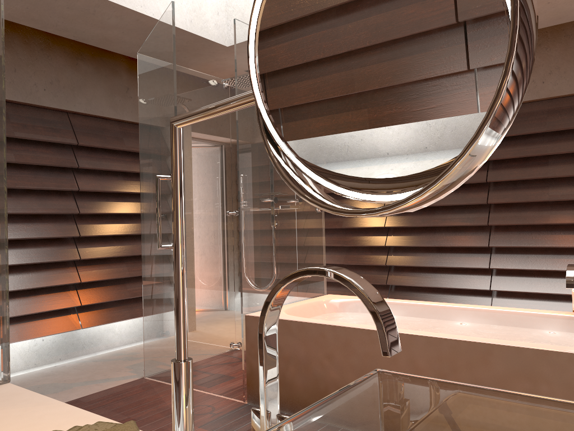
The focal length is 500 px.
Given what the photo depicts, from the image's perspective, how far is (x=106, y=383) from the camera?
326cm

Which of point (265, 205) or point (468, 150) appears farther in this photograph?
point (265, 205)

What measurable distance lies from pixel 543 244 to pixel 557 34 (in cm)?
173

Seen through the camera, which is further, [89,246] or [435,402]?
[89,246]

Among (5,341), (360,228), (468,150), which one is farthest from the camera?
(360,228)

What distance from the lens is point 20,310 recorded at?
3.70m

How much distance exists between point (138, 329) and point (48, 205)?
1494 millimetres

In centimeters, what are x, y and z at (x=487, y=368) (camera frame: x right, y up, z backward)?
(82, -63, -204)

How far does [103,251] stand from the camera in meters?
4.29

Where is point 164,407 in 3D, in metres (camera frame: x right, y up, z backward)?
(-0.69, -1.07, -2.79)

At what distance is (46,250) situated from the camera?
3.91m

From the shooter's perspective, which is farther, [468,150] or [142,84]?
[142,84]

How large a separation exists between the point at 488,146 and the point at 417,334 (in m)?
2.12

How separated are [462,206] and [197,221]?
7.99 feet

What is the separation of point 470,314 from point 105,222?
307cm

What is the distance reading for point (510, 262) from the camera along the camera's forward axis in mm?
4255

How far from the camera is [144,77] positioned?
3.21 meters

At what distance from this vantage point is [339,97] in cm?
31

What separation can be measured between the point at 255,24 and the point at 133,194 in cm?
453

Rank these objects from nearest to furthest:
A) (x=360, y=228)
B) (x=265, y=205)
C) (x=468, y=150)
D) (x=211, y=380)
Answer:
(x=468, y=150), (x=265, y=205), (x=211, y=380), (x=360, y=228)

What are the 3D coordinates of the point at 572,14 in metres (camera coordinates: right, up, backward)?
(2.11, 1.49, -3.68)

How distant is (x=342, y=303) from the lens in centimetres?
331

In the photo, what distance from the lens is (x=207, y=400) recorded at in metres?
2.88
